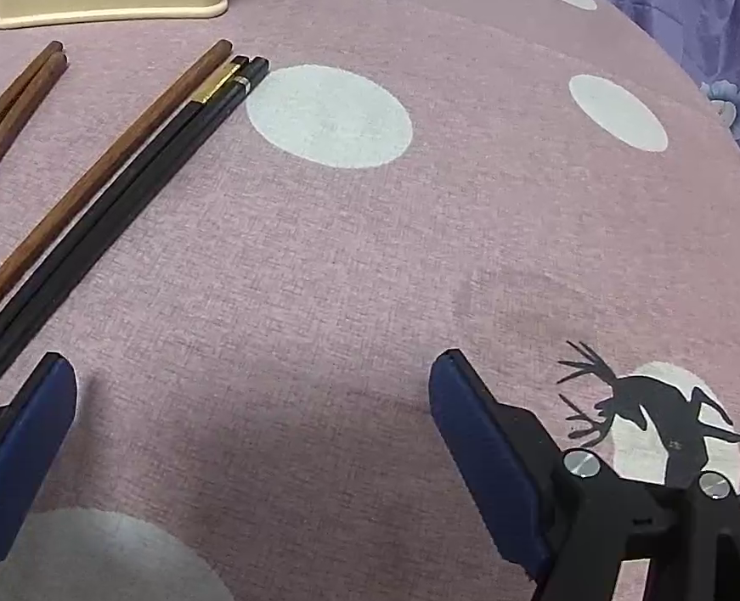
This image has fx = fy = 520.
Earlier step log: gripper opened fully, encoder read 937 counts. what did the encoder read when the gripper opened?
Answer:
It read 937 counts.
From this vantage point, how far off is the point at column 138, row 112?
Answer:
~0.181 m
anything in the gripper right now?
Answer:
No, it's empty.
How far is it from the point at column 123, row 404 over to the black chopsticks seen at column 115, row 230?
Answer:
~0.057 m
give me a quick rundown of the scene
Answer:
An open gripper with blue pads is over a pink tablecloth with white spots and a dark deer-like print. Brown and black chopsticks lie on the left, with the edge of a cream-colored item behind them. Purple floral fabric shows in the top right corner.
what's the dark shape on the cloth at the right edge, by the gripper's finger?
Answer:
A printed deer-like silhouette with antlers
